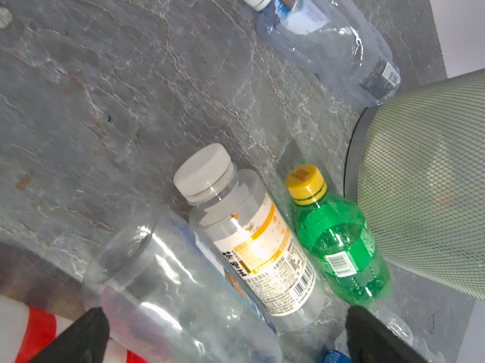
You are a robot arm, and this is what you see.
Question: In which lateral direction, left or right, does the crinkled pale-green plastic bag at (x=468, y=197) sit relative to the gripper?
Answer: right

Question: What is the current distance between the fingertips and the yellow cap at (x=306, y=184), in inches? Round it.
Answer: 5

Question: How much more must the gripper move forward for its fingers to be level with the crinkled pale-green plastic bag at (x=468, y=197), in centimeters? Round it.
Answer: 11

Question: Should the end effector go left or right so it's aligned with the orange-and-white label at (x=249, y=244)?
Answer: right

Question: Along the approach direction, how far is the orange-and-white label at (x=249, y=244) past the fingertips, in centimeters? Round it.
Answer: 6

